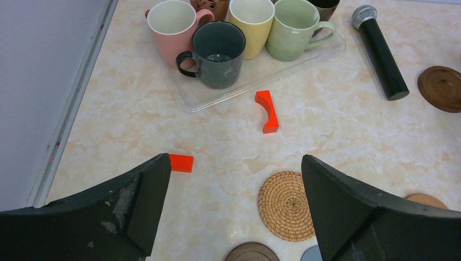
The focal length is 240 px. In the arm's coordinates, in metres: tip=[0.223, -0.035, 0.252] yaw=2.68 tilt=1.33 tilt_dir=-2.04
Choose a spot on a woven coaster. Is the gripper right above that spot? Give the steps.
Woven coaster: at (282, 199)
Spot straight below the gripper: (226, 211)
Gap right in the image ≈ 0.089 m
Gap up in the image ≈ 0.017 m
Image right, in the arm's axes = (cos(yaw), sin(yaw)) = (cos(2.68), sin(2.68)) = (-0.895, 0.445)
Image up, in the arm's axes = (-sin(yaw), cos(yaw)) = (-0.445, -0.895)
Move = gap right × image right + gap up × image up = 0.089 × (-0.895, 0.445) + 0.017 × (-0.445, -0.895) = (-0.087, 0.024) m
Goal = tip + move = (0.223, -0.035) + (-0.087, 0.024) = (0.136, -0.011) m
Length of the move = √((-0.087)² + 0.024²) = 0.090 m
Lined up (within 0.02 m)? 0.090 ≥ 0.02, so no
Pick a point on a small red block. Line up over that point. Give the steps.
Small red block: at (181, 160)
Spot straight below the gripper: (226, 211)
Gap right in the image ≈ -0.074 m
Gap up in the image ≈ 0.076 m
Image right, in the arm's axes = (cos(yaw), sin(yaw)) = (cos(2.68), sin(2.68)) = (-0.895, 0.445)
Image up, in the arm's axes = (-sin(yaw), cos(yaw)) = (-0.445, -0.895)
Move = gap right × image right + gap up × image up = -0.074 × (-0.895, 0.445) + 0.076 × (-0.445, -0.895) = (0.032, -0.101) m
Goal = tip + move = (0.223, -0.035) + (0.032, -0.101) = (0.255, -0.136) m
Length of the move = √(0.032² + (-0.101)²) = 0.106 m
Lined up before moving (within 0.02 m)? 0.106 ≥ 0.02, so no
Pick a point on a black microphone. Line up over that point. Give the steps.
Black microphone: at (392, 84)
Spot straight below the gripper: (226, 211)
Gap right in the image ≈ 0.317 m
Gap up in the image ≈ 0.230 m
Image right, in the arm's axes = (cos(yaw), sin(yaw)) = (cos(2.68), sin(2.68)) = (-0.895, 0.445)
Image up, in the arm's axes = (-sin(yaw), cos(yaw)) = (-0.445, -0.895)
Move = gap right × image right + gap up × image up = 0.317 × (-0.895, 0.445) + 0.230 × (-0.445, -0.895) = (-0.386, -0.065) m
Goal = tip + move = (0.223, -0.035) + (-0.386, -0.065) = (-0.163, -0.100) m
Length of the move = √((-0.386)² + (-0.065)²) = 0.391 m
Lined up before moving (within 0.02 m)? 0.391 ≥ 0.02, so no
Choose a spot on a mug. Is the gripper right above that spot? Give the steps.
Mug: at (218, 38)
Spot straight below the gripper: (226, 211)
Gap right in the image ≈ -0.022 m
Gap up in the image ≈ 0.295 m
Image right, in the arm's axes = (cos(yaw), sin(yaw)) = (cos(2.68), sin(2.68)) = (-0.895, 0.445)
Image up, in the arm's axes = (-sin(yaw), cos(yaw)) = (-0.445, -0.895)
Move = gap right × image right + gap up × image up = -0.022 × (-0.895, 0.445) + 0.295 × (-0.445, -0.895) = (-0.112, -0.274) m
Goal = tip + move = (0.223, -0.035) + (-0.112, -0.274) = (0.111, -0.309) m
Length of the move = √((-0.112)² + (-0.274)²) = 0.296 m
Lined up (within 0.02 m)? 0.296 ≥ 0.02, so no
